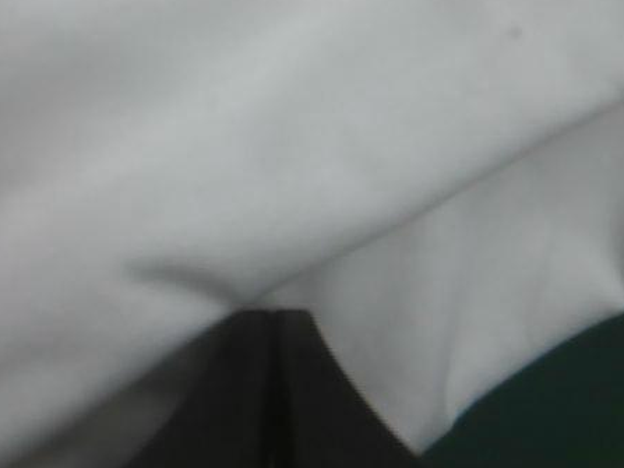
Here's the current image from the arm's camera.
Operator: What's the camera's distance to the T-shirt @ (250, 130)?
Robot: 11.2 cm
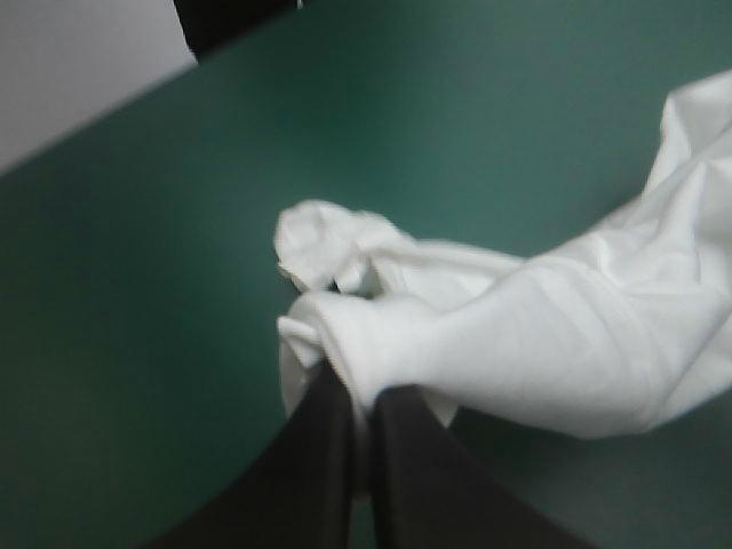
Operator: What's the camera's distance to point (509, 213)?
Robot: 50.6 cm
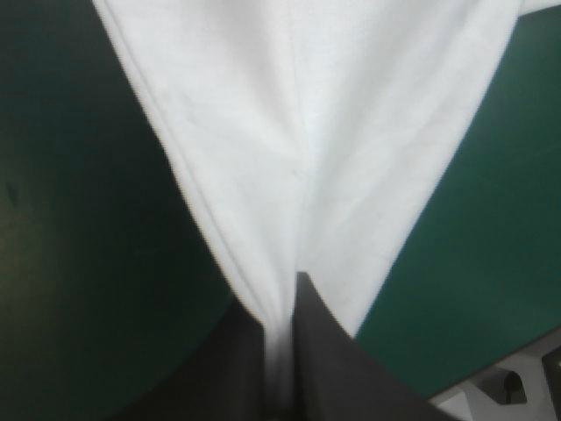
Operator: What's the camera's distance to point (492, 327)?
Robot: 21.9 cm
